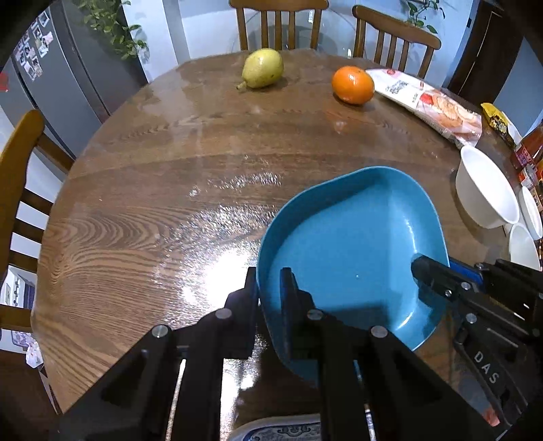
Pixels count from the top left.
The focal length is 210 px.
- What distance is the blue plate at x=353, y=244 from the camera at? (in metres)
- Approximately 0.127m
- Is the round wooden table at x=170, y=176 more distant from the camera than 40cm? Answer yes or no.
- No
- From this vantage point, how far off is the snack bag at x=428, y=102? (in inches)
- Approximately 8.1in
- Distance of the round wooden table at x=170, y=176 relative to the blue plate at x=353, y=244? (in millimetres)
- Approximately 178mm
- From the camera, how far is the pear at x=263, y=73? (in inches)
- Approximately 8.8in
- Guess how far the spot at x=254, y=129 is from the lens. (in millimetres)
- Approximately 215mm
